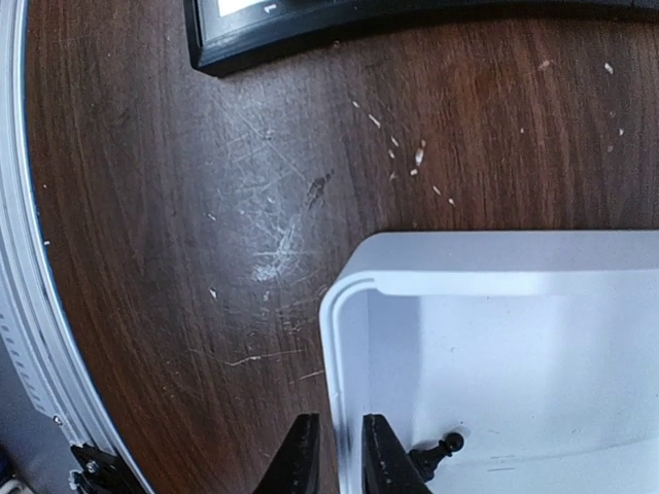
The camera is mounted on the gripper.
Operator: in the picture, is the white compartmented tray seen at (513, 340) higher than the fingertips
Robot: yes
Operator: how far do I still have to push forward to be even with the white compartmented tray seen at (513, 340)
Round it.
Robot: about 2 cm
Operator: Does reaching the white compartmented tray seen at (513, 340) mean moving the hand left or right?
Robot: right
